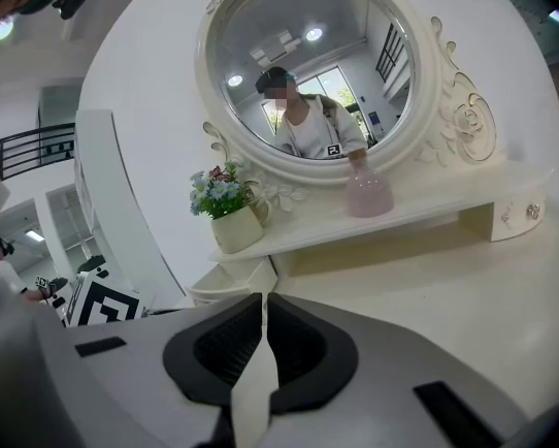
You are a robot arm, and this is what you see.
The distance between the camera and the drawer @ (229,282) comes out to 0.332 m.
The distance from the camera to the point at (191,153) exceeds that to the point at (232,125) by 0.120 m.
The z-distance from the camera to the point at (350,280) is 0.247 m.
